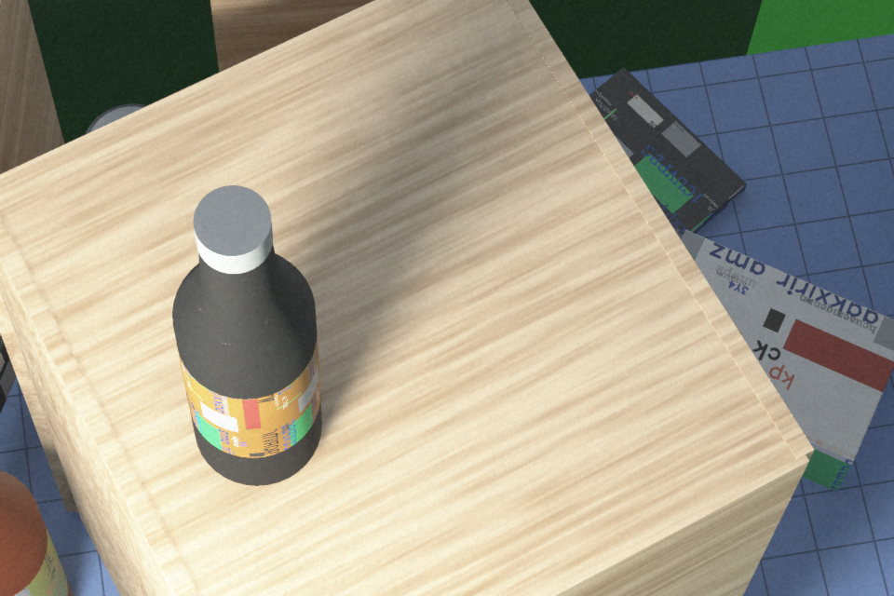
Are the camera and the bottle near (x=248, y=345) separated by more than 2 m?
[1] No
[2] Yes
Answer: 1
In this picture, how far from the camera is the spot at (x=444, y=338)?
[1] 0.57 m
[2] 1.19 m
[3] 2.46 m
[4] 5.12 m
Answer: 2
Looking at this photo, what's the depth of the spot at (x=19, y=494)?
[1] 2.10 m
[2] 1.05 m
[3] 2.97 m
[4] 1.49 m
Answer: 4
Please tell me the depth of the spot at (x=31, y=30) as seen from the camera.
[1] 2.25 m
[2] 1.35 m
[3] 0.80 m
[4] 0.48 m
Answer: 2
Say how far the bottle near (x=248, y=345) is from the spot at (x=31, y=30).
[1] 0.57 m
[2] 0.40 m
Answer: 2
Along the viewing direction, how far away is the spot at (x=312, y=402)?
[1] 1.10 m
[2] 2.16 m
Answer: 1
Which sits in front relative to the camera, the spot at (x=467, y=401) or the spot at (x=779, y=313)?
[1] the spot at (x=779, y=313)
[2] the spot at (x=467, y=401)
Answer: 2
